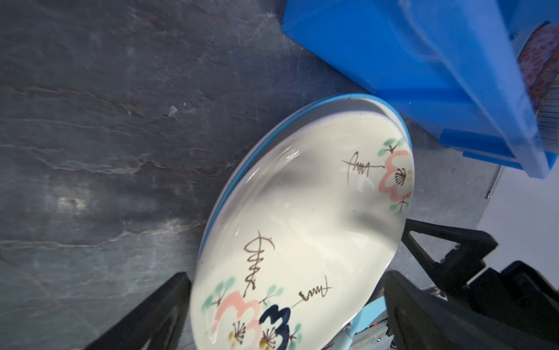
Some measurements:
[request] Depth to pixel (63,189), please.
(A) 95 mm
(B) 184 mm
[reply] A
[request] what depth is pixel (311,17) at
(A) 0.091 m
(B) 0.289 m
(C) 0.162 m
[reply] A
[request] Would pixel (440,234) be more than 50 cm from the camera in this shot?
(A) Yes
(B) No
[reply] B
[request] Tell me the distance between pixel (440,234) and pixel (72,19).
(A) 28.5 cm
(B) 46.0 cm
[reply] A
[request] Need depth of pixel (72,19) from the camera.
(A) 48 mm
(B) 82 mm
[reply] B
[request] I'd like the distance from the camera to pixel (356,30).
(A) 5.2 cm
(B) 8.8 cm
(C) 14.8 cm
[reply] B
